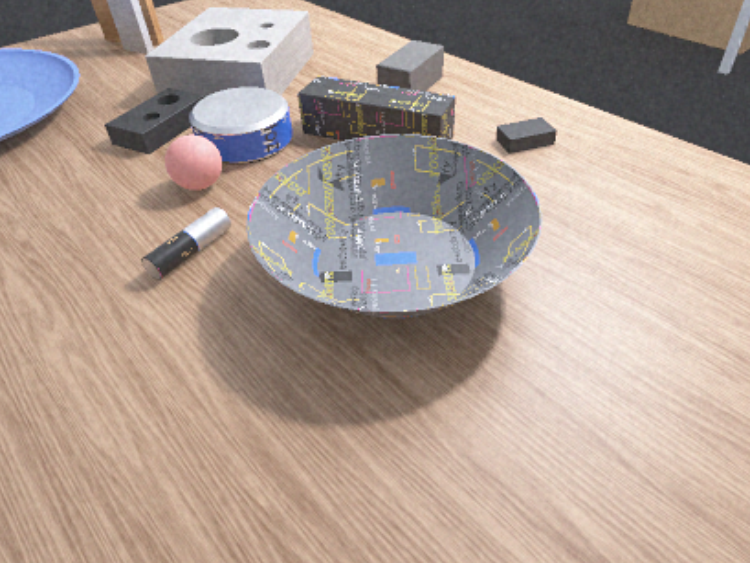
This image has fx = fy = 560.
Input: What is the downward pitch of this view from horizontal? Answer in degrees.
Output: 43°.
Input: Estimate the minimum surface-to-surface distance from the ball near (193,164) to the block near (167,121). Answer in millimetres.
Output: 57 mm.
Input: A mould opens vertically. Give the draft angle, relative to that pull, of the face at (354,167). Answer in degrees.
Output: 40°.
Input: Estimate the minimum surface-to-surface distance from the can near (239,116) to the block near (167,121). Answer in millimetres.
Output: 24 mm.
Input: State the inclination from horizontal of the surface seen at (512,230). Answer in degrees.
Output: 50°.
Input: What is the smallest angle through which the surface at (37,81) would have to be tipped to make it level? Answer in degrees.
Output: 18°.
